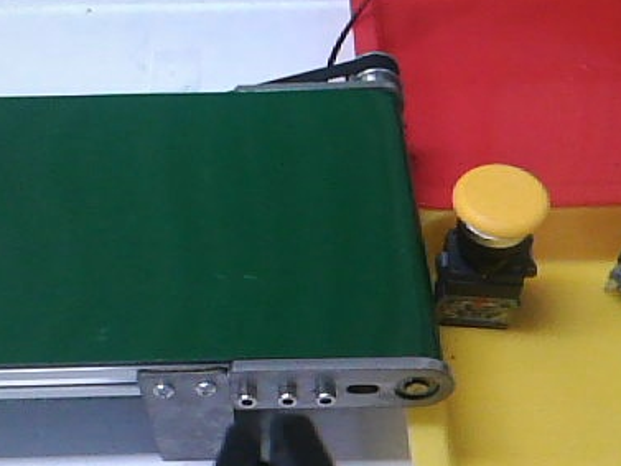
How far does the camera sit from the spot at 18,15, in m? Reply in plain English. The distance between the lens and the spot at 18,15 is 0.546 metres.
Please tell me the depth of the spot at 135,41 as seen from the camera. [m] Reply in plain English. Relative to the camera, the spot at 135,41 sits at a depth of 0.528 metres.
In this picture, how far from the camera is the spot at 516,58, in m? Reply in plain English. From the look of it, the spot at 516,58 is 0.515 metres from the camera.
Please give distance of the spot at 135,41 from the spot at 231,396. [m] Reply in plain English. As the crow flies, the spot at 135,41 to the spot at 231,396 is 0.306 metres.
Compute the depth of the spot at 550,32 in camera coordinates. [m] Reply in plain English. The range from the camera to the spot at 550,32 is 0.532 metres.
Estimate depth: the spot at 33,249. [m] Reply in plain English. The spot at 33,249 appears at a camera distance of 0.321 metres.
